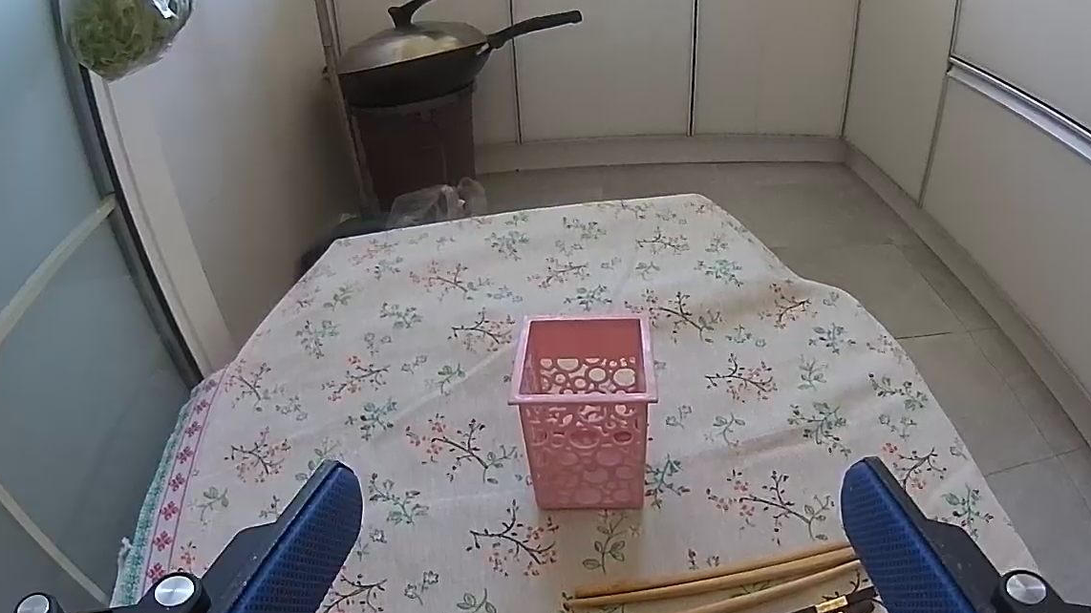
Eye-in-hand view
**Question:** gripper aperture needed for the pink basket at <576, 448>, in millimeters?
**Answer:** Approx. 67 mm

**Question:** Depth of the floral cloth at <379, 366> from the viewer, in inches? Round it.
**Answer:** Approx. 18 in

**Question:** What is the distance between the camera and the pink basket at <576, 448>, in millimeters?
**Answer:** Approx. 322 mm

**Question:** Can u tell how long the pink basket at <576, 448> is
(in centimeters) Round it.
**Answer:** Approx. 12 cm

